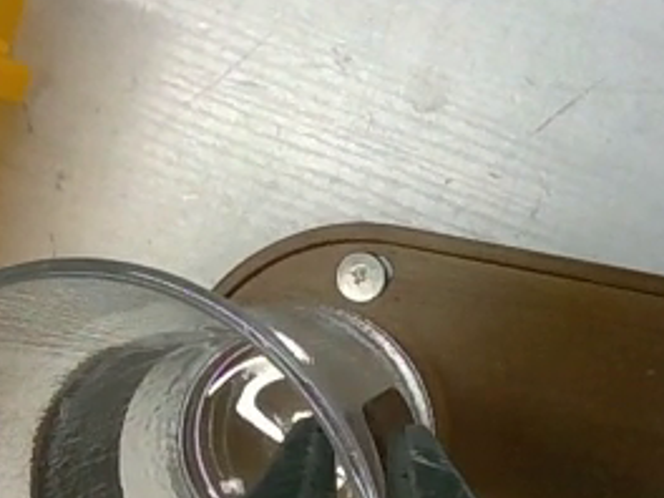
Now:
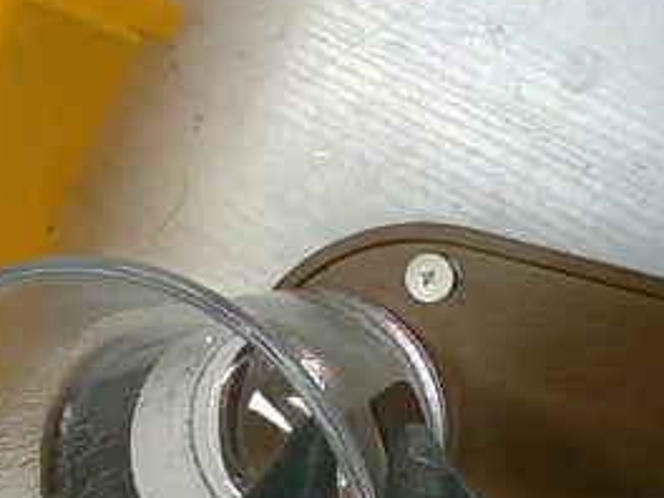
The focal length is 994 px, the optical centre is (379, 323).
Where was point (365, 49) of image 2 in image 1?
[218, 90]
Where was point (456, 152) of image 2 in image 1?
[319, 182]
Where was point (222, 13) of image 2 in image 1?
[72, 70]
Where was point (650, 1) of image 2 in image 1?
[486, 18]
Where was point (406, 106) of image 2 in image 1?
[265, 143]
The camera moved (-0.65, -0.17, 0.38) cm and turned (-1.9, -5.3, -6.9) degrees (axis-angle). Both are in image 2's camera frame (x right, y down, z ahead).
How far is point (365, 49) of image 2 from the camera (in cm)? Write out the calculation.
In image 1: (218, 90)
Lens distortion: small
With the camera's turn undone = (218, 90) rotated by (1.9, 5.3, 6.9) degrees = (341, 45)
Disparity in x = 341 - 365 = -24 px
Pixels from centre = 341 - 379 = -38 px
Depth = (focal length · move right - pixels from centre · move ahead) / disparity = (994 · (-0.65) - (-38) · 0.38) / (-24) = (-646.1 - (-14.44)) / (-24) = -631.66 / (-24) = 26.3 cm
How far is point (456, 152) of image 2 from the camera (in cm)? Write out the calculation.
In image 1: (319, 182)
Lens distortion: small
With the camera's turn undone = (319, 182) rotated by (1.9, 5.3, 6.9) degrees = (430, 148)
Disparity in x = 430 - 456 = -26 px
Pixels from centre = 430 - 379 = 51 px
Depth = (focal length · move right - pixels from centre · move ahead) / disparity = (994 · (-0.65) - 51 · 0.38) / (-26) = (-646.1 - 19.38) / (-26) = -665.48 / (-26) = 25.6 cm
